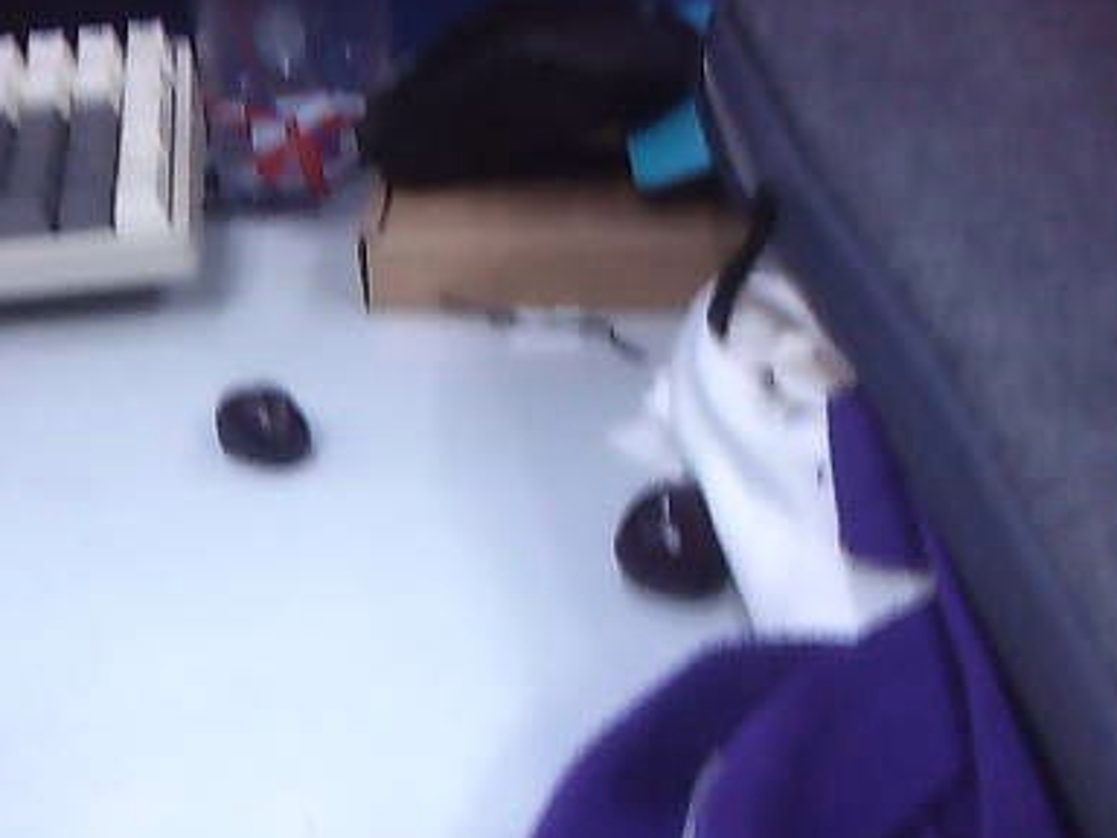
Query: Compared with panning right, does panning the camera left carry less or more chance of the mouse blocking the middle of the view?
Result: more
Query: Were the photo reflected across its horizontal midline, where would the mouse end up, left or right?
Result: left
